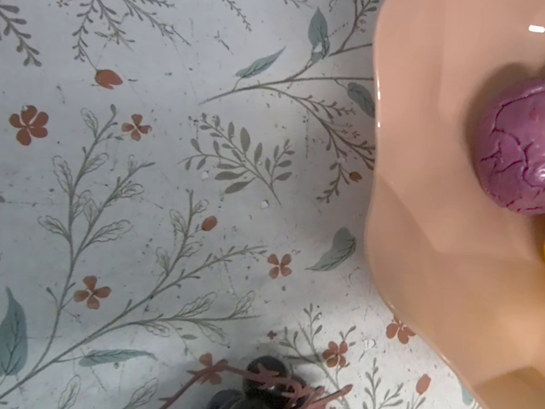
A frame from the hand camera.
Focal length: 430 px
Which is closer to the camera if you compare the surface at x=468, y=259 and the surface at x=161, y=135? Answer: surface at x=468, y=259
Which is closer to the camera if you compare the surface at x=509, y=385 and the surface at x=191, y=399? Answer: surface at x=509, y=385
Which is closer to the camera if you compare the surface at x=252, y=240 and the surface at x=39, y=6? Answer: surface at x=252, y=240
How far does the surface at x=231, y=86 lie from the point of view of this shot, in mm? Number only. Answer: 243
